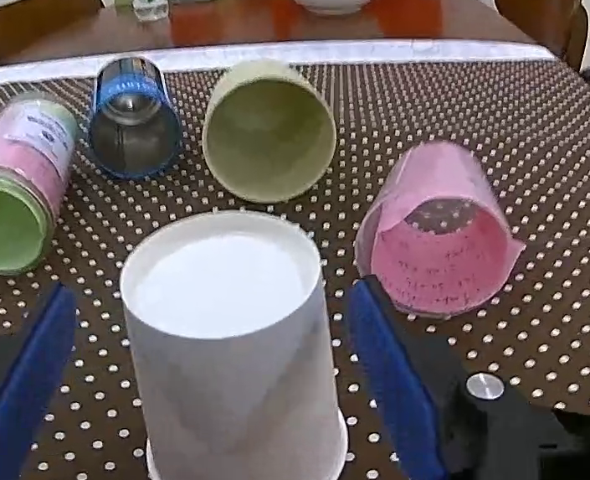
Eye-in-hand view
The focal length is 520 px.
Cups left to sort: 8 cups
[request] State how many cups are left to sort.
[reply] 8 cups
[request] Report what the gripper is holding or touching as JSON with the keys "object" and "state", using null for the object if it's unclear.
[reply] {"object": null, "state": "a white cylinder is between the fingers, but contact is not clear"}
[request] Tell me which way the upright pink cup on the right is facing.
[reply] The pink cup on the right isn't upright; it is lying on its side with its open end toward the camera.
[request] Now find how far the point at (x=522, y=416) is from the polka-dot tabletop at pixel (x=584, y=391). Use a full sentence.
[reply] The distance of the polka-dot tabletop at pixel (x=584, y=391) from the point at (x=522, y=416) is about 142mm.
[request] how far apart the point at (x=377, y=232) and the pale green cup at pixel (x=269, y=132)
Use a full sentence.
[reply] The straight-line distance between the point at (x=377, y=232) and the pale green cup at pixel (x=269, y=132) is 145mm.
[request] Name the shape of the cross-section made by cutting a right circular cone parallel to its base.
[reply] The cross-section is a circle.
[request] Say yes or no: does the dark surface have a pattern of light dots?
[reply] Yes, it has light dots.
